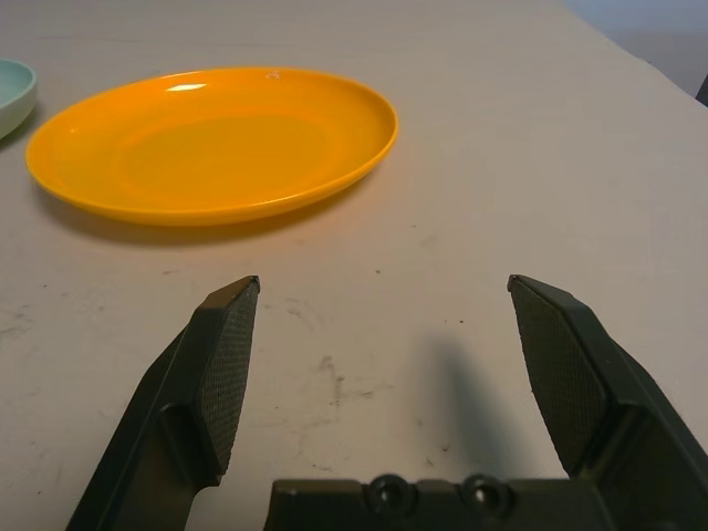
How much distance separates the camera from pixel (x=132, y=300)? I need it in mm. Roughly is fine.
~178 mm.
Which object lies further away from the lens, pixel (x=364, y=365) or pixel (x=597, y=362)?
Pixel (x=364, y=365).
Which is at less depth: pixel (x=288, y=384) or pixel (x=680, y=449)?
Pixel (x=680, y=449).
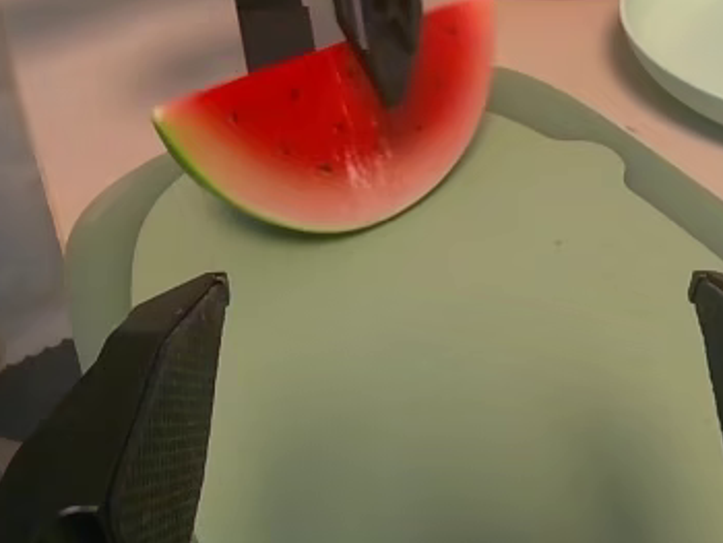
How much distance separates the camera from pixel (x=600, y=71)? I need it in mm. Roughly is fine.
~348 mm.
Which object lies further away from the lens, pixel (x=680, y=13) or pixel (x=217, y=236)?
Pixel (x=680, y=13).
Which is at less depth: pixel (x=137, y=354) or pixel (x=713, y=77)?
Pixel (x=137, y=354).
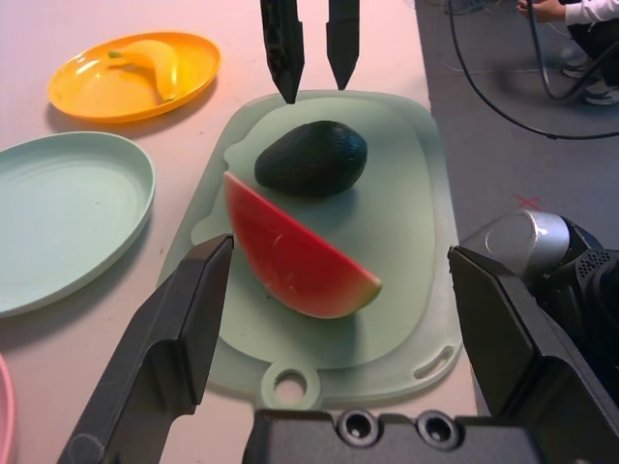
How much distance separates the camera from pixel (x=350, y=263)? I need it in mm. Roughly is fine.
~194 mm.
Which object lies further away from the lens, pixel (x=261, y=236) or pixel (x=111, y=148)?
Pixel (x=111, y=148).
Which is at less depth: pixel (x=550, y=390) or pixel (x=386, y=132)?
Pixel (x=550, y=390).
